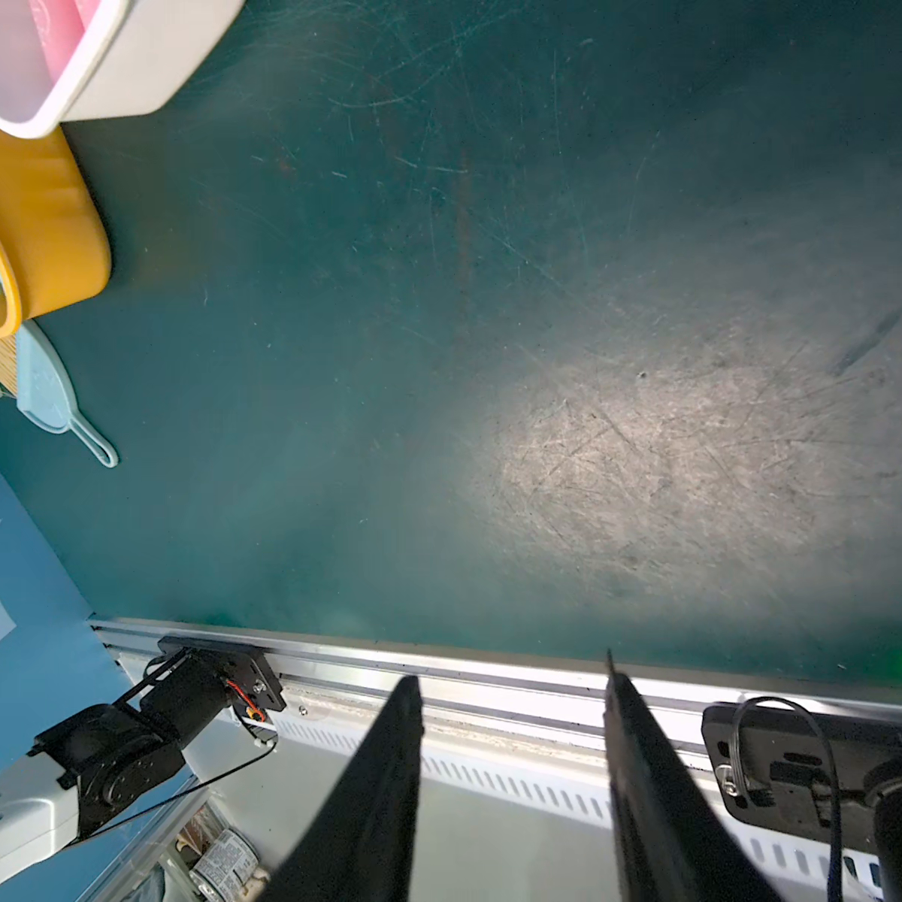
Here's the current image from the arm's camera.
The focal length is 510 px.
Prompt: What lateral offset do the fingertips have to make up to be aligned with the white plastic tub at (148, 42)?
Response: That's 142 mm to the left.

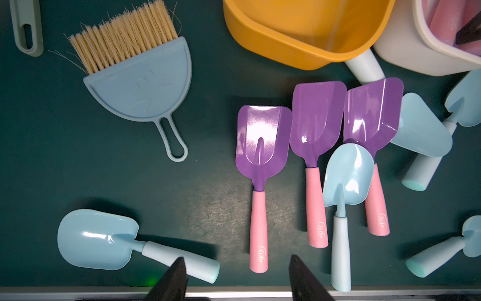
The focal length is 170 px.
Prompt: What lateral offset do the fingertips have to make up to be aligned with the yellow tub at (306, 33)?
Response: That's 84 mm to the right.

